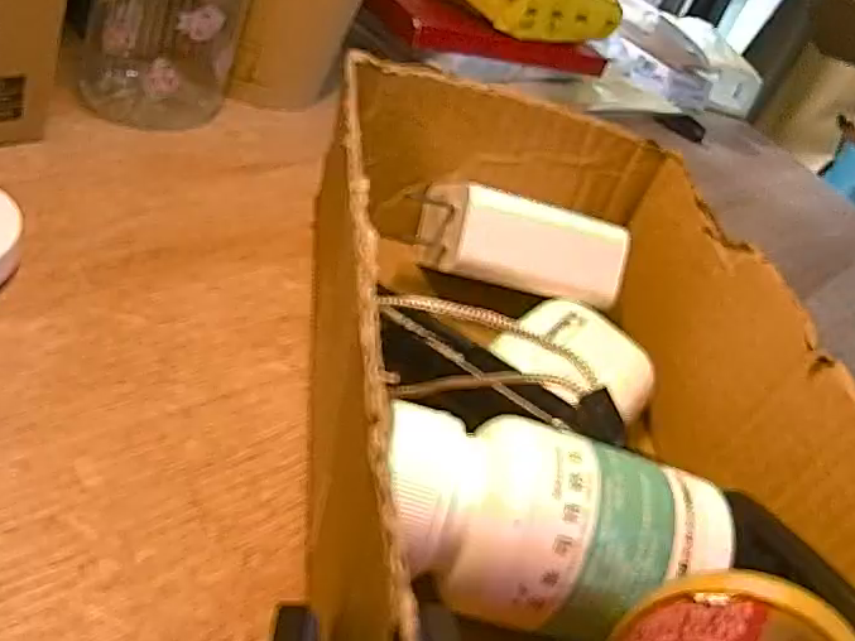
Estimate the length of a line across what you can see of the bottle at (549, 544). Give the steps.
Actual size ≈ 3.8 cm
Endpoints: (532, 629), (573, 434)
Size in pixels = √((573 − 532)² + (629 − 434)²) = 199 px
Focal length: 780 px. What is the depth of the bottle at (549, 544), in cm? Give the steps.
Distance = focal length × actual size ÷ size in pixels = 780 × 3.8 ÷ 199 = 14.9 cm
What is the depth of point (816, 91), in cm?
96.9
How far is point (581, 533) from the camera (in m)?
0.14
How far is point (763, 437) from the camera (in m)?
0.18
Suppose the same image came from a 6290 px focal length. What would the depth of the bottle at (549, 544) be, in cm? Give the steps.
Distance = focal length × actual size ÷ size in pixels = 6290 × 3.8 ÷ 199 = 120.1 cm
